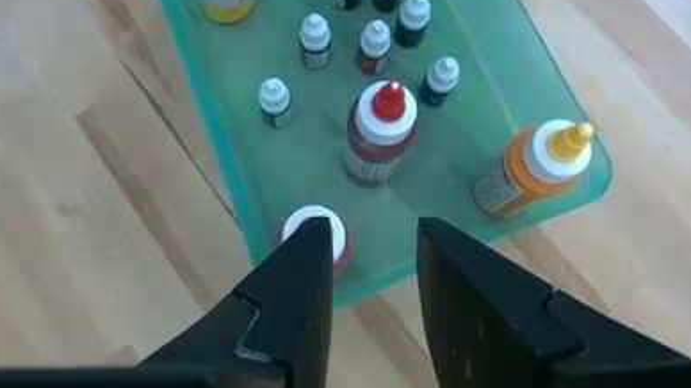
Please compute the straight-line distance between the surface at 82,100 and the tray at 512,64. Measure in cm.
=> The distance is about 27cm.
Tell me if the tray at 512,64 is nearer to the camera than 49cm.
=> yes
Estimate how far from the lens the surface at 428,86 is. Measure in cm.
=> Close to 35cm.
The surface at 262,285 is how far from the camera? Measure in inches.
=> 3in.
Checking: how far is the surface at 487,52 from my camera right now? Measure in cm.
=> Roughly 37cm.
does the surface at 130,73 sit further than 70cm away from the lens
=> no
